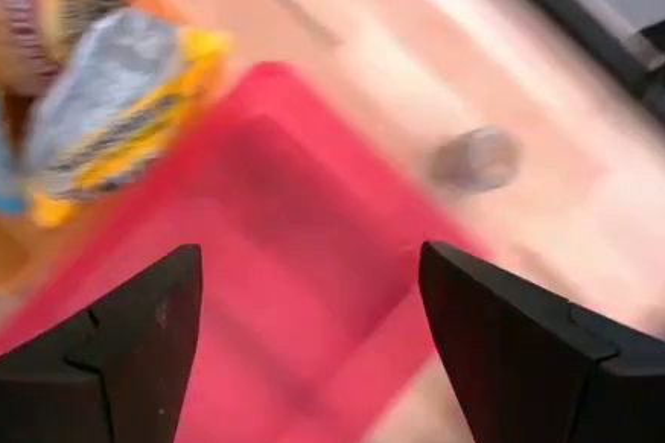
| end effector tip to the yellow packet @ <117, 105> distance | 19 cm. |
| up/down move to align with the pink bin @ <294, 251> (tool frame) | Down: 11 cm. |
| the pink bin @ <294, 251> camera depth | 35 cm. |
